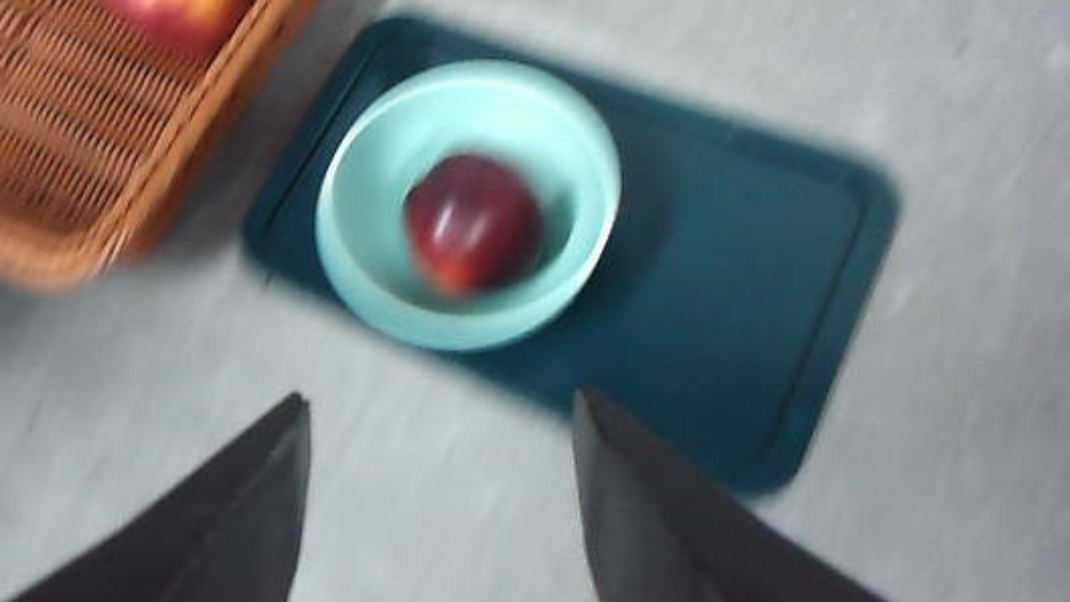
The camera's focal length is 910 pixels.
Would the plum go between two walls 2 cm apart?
nope

